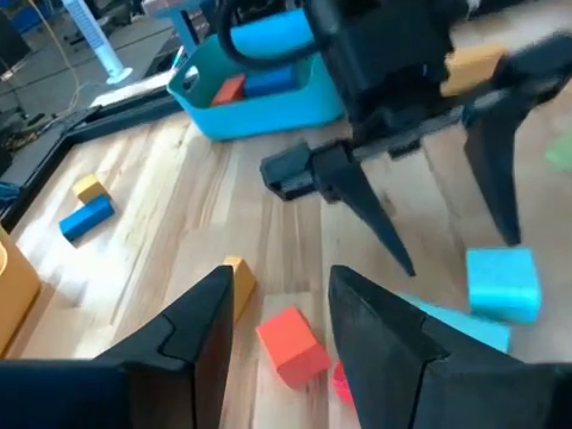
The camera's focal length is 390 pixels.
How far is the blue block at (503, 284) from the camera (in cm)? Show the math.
Actual span: about 3.6 cm
Endpoints: (503, 250), (505, 319)
Apparent span = sqrt((505 - 503)^2 + (319 - 250)^2) = 69 px
Distance from the camera = focal length * actual span / apparent span = 390 * 3.6 / 69 = 20.3 cm
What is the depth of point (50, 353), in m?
0.321
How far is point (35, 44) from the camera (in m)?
5.064
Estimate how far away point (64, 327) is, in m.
0.337
